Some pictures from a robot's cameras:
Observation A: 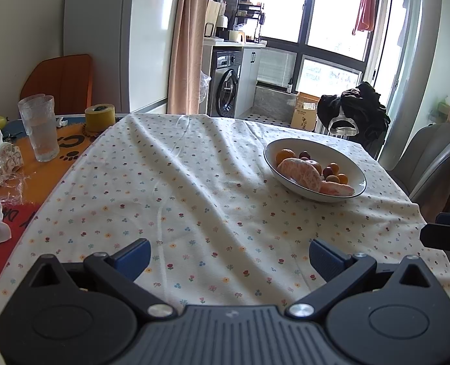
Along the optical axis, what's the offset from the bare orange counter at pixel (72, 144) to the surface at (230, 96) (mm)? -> 1661 mm.
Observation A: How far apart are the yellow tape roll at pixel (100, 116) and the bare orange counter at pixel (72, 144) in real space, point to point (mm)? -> 99 mm.
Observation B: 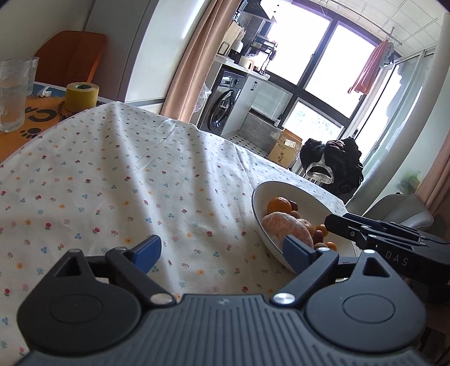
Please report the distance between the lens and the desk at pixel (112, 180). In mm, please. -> 252 mm.
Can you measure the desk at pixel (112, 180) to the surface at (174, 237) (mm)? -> 115 mm.
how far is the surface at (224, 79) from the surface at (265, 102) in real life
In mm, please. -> 1329 mm.
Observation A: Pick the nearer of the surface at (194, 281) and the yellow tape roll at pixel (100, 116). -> The surface at (194, 281).
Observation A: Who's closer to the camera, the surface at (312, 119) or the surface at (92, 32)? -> The surface at (92, 32).
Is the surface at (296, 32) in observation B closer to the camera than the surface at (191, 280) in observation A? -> No.
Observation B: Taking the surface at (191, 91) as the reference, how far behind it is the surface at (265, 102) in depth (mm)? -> 1529 mm.
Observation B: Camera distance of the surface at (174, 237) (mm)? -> 234 mm.
